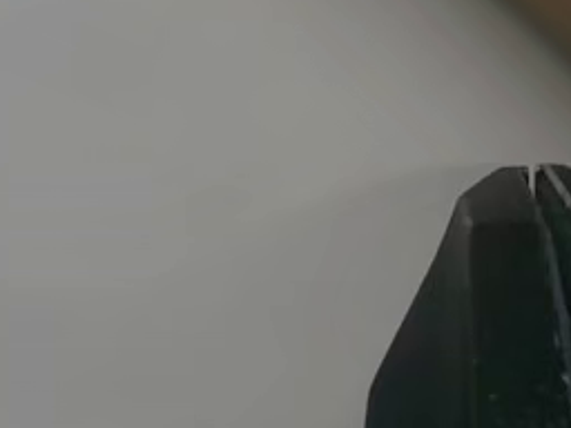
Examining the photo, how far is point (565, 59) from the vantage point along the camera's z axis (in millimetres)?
110

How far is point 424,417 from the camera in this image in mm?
63

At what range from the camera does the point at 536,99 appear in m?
0.11

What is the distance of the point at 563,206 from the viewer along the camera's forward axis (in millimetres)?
73

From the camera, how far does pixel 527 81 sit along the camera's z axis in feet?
0.37

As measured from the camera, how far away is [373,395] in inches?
2.73
